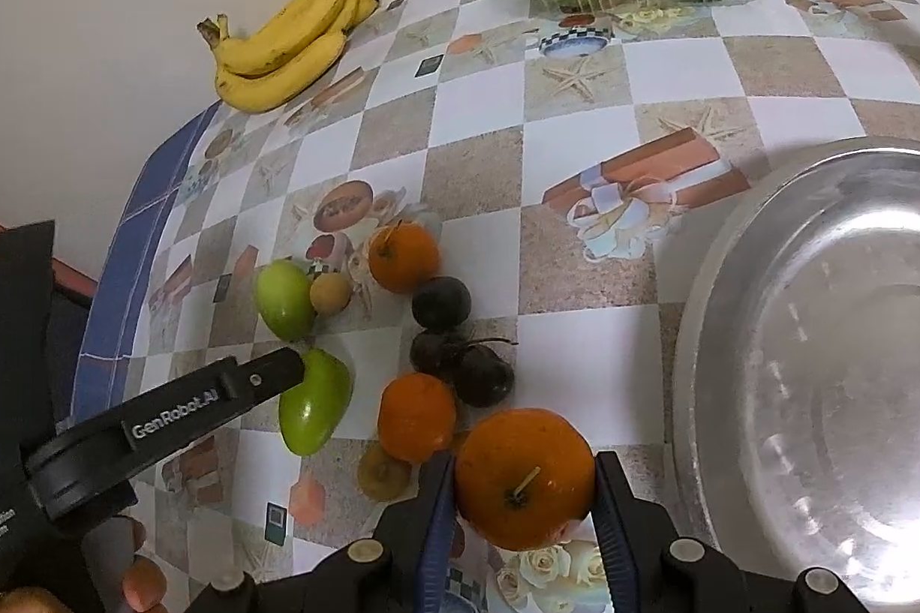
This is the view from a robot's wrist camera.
The true width of the orange near (x=523, y=466) is 3.5 centimeters.
Seen from the camera, of the orange near (x=523, y=466) and the steel bowl the further one is the steel bowl.
